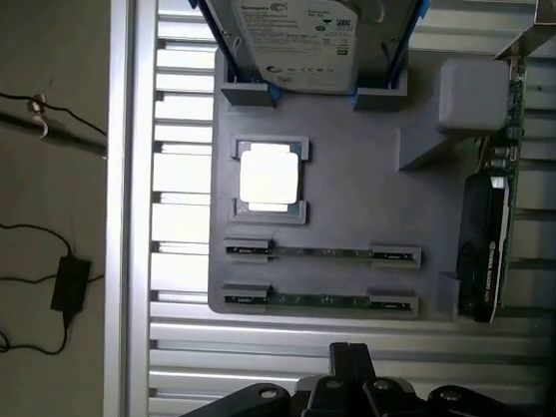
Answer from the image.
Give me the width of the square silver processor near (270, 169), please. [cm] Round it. 4
